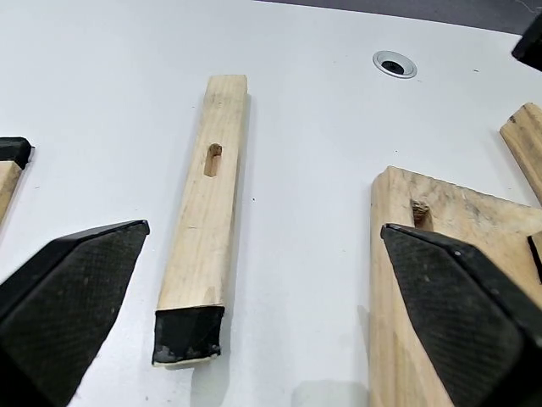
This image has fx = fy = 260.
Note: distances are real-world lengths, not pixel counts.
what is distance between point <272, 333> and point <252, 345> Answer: 13 mm
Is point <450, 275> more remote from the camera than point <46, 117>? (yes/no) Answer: no
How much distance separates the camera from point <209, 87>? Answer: 233 mm
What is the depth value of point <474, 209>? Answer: 195 mm
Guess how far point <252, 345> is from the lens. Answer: 151 mm
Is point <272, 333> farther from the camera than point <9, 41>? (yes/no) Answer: no
